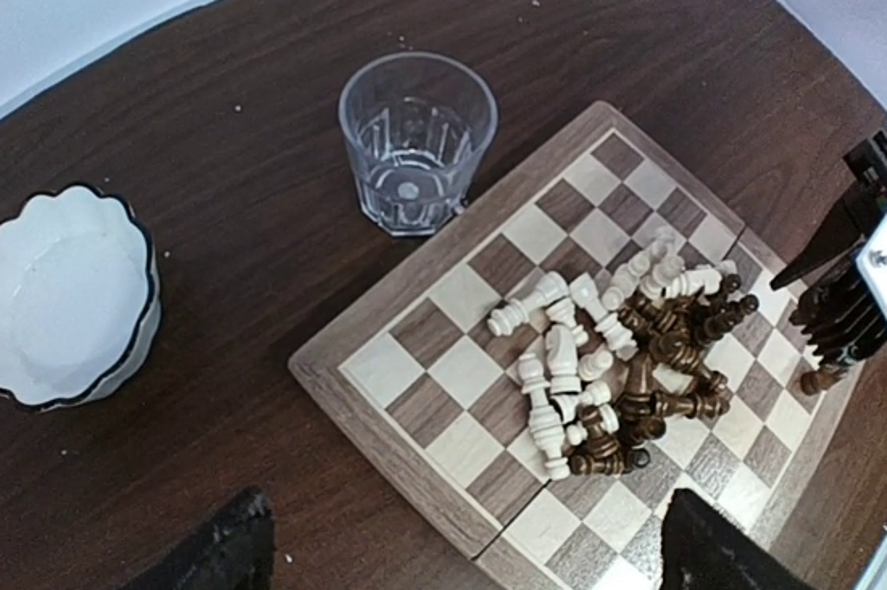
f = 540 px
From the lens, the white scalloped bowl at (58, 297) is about 28.1 centimeters away.
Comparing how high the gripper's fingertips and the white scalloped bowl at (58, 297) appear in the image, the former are lower.
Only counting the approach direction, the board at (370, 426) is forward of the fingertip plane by 14.1 centimeters.
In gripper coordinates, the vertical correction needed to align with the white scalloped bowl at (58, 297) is 6.2 centimeters down.
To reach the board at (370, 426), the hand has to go left.
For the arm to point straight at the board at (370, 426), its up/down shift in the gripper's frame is 11.0 centimeters down.
